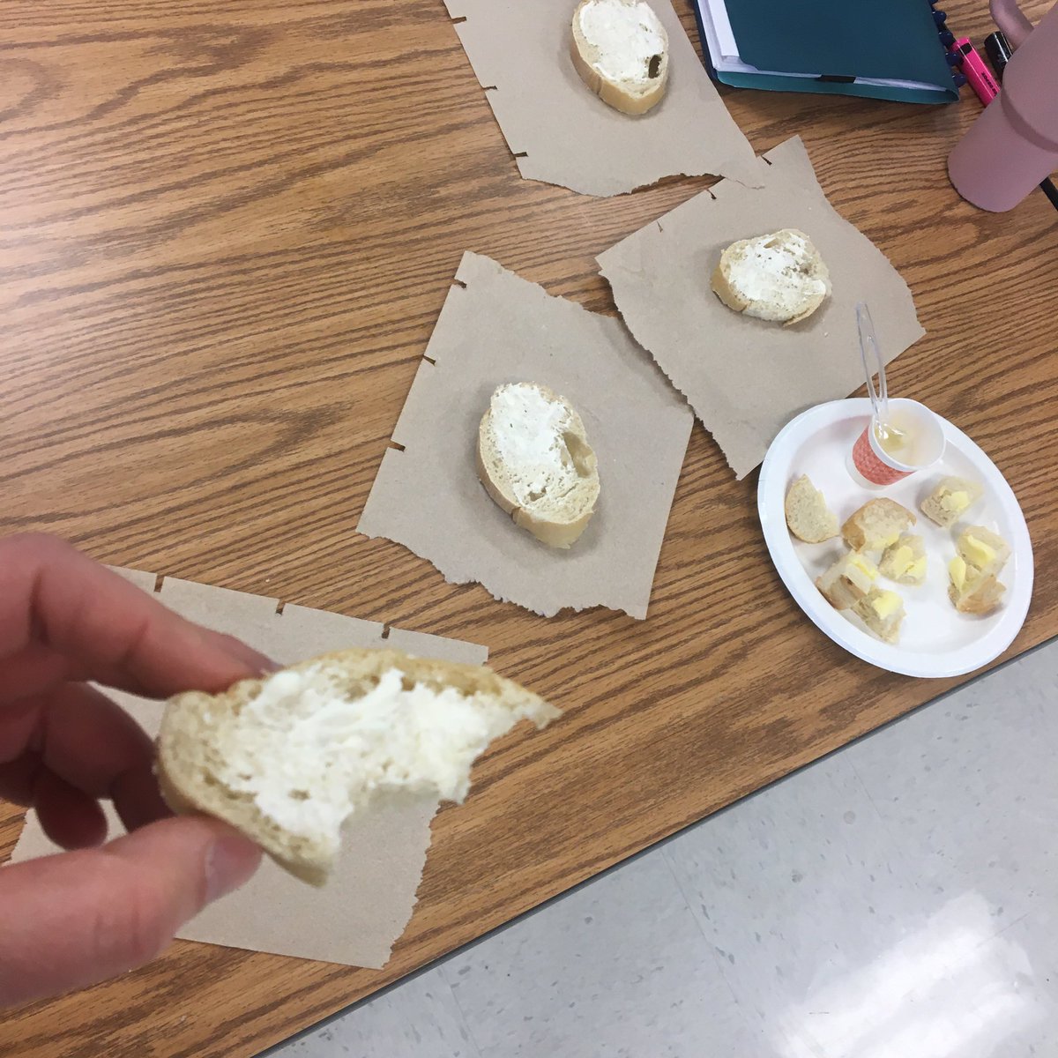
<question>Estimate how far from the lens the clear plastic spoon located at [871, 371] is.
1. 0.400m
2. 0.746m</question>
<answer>2. 0.746m</answer>
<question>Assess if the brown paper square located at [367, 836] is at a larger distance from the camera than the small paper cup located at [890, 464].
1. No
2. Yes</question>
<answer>1. No</answer>
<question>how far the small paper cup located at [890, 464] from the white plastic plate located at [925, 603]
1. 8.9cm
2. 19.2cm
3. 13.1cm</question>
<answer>1. 8.9cm</answer>
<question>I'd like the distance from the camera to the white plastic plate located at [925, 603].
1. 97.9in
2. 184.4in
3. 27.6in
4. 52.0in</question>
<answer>3. 27.6in</answer>
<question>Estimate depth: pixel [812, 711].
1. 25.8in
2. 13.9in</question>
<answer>1. 25.8in</answer>
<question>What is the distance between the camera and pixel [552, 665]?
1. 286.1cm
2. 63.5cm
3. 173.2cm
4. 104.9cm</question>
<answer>2. 63.5cm</answer>
